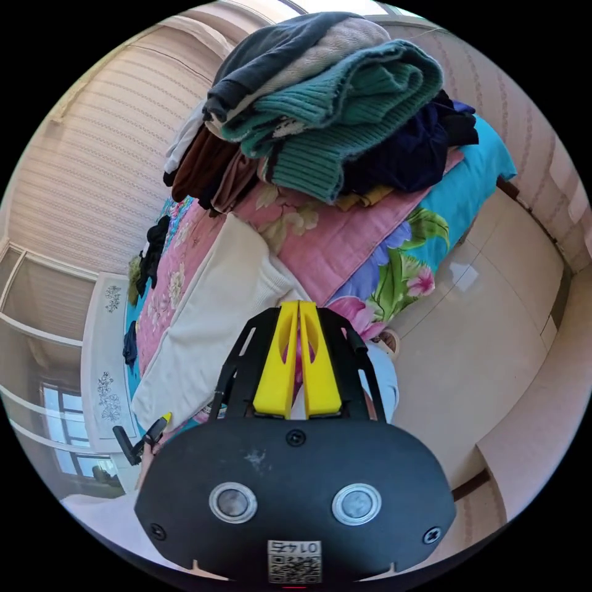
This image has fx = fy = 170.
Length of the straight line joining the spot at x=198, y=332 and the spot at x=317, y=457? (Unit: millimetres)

Approx. 346 mm

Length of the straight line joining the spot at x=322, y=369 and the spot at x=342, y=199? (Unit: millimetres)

Approx. 202 mm

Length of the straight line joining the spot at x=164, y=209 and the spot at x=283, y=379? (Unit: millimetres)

Approx. 1590 mm

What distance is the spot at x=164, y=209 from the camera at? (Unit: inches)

Approx. 39.9 in

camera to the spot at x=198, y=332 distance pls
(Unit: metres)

Approx. 0.318 m

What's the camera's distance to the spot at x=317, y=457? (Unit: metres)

Approx. 0.038 m

